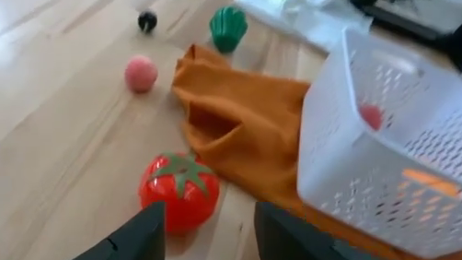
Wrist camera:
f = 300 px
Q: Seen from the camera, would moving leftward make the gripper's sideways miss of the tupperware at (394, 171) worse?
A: Yes.
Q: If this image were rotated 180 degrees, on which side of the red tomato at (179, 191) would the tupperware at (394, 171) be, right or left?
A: Left.
